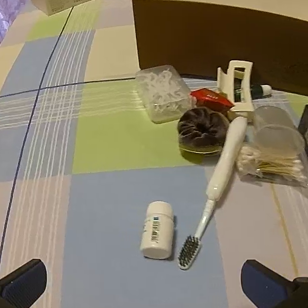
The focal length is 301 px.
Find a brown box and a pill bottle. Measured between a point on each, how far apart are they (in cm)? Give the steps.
Brown box: pixel (250, 33), depth ≈ 32.4 cm
Pill bottle: pixel (158, 229), depth ≈ 26.3 cm
Offset across the image ≈ 26.7 cm
Depth offset = 32.4 − 26.3 = 6.1 cm
Distance = √(offset across the image² + depth offset²) = √(26.7² + 6.1²) = 27.4 cm
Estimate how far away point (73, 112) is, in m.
0.378
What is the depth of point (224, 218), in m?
0.286
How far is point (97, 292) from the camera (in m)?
0.261
